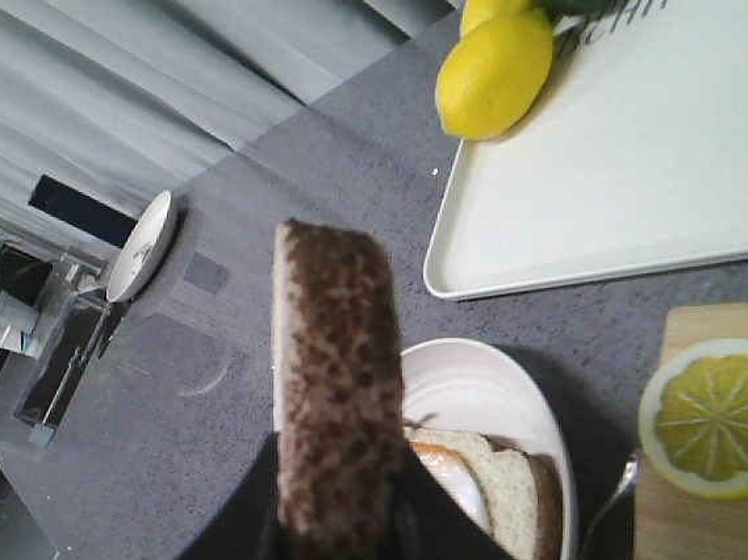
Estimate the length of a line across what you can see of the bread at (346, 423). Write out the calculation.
Actual span ~ 1.8 cm
Endpoints: (277, 426), (402, 422)
Apparent span = sqrt((402 - 277)**2 + (426 - 422)**2) = 125 px
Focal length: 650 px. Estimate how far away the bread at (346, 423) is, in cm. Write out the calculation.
Distance from the camera = focal length * actual span / apparent span = 650 * 1.8 / 125 = 9.4 cm
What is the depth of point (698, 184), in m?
0.304
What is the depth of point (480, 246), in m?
0.413
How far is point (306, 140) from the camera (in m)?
0.773
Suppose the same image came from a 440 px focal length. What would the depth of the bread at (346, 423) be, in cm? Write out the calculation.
Distance from the camera = focal length * actual span / apparent span = 440 * 1.8 / 125 = 6.3 cm
